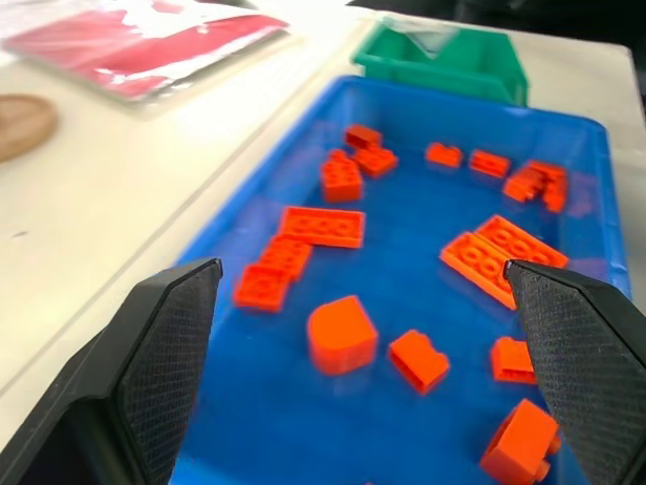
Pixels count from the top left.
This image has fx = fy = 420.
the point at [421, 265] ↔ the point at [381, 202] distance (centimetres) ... 7.0
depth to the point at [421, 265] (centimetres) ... 28.7
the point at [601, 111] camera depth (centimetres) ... 46.1
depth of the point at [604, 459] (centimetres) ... 6.6
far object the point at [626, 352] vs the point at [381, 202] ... point at [381, 202]
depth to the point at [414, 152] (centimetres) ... 38.1
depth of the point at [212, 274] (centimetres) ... 9.6
